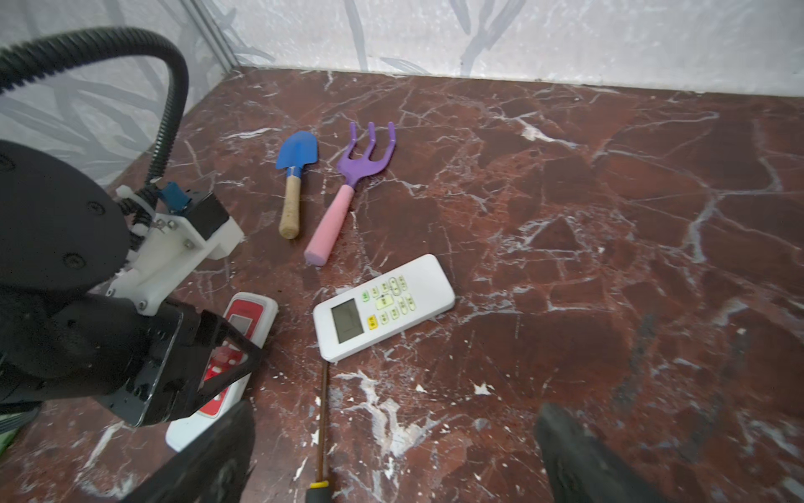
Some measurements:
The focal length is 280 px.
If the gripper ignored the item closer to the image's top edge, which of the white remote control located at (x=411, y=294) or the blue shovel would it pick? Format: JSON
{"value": "the white remote control"}

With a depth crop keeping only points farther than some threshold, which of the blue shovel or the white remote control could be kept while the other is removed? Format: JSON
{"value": "the blue shovel"}

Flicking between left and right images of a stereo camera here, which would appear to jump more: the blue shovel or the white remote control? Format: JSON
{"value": "the white remote control"}

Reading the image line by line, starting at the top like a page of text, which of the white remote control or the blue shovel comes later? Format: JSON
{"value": "the white remote control"}

